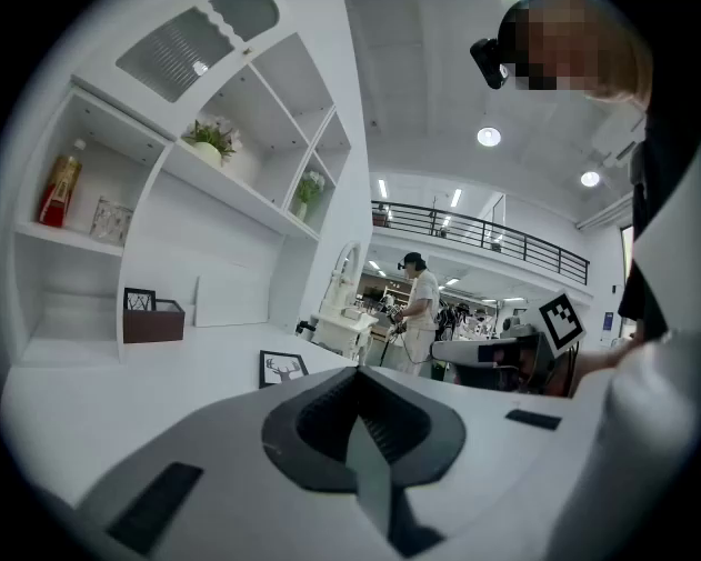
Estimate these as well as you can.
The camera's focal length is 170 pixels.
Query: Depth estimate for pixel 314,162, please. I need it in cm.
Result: 66.9 centimeters.
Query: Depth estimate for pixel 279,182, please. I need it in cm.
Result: 58.8 centimeters.
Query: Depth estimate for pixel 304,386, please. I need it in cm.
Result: 7.9 centimeters.
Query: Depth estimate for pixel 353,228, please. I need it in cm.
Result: 184.4 centimeters.
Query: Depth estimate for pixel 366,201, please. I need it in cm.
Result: 200.6 centimeters.
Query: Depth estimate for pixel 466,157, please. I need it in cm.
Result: 338.7 centimeters.
